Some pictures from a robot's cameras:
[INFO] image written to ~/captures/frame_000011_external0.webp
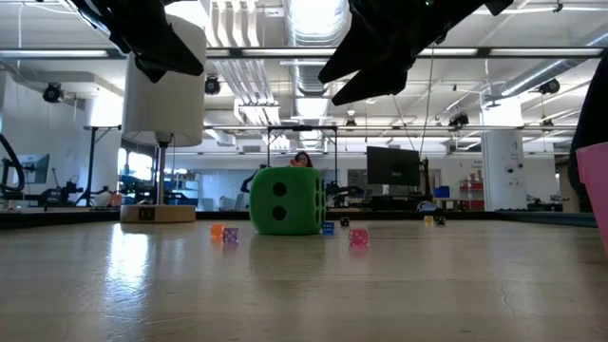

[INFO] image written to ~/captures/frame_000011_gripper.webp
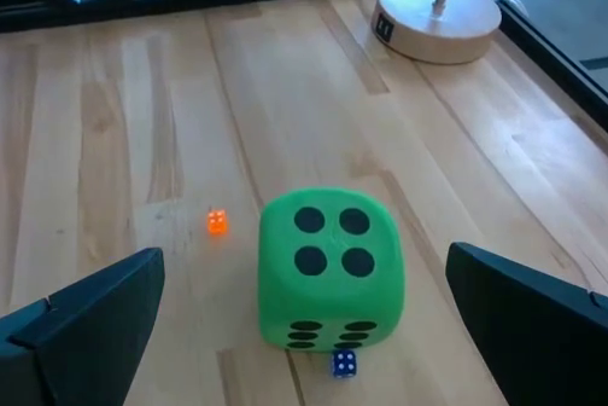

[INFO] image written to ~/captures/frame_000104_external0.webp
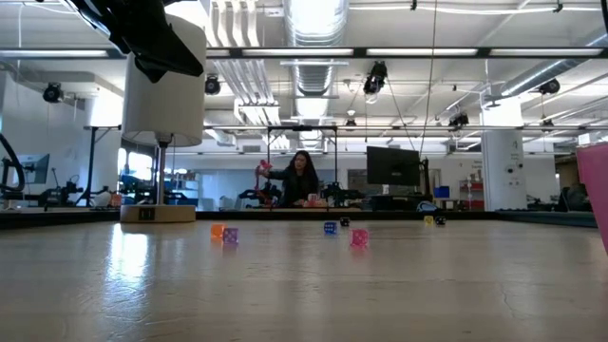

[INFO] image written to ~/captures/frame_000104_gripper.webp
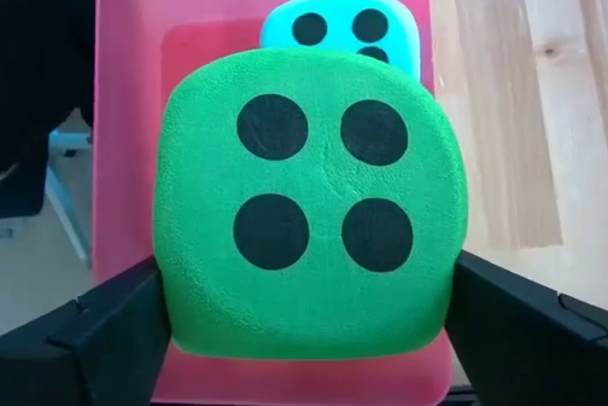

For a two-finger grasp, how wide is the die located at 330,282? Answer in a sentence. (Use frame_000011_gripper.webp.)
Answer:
Edge to edge, the die located at 330,282 spans 3.0 inches.
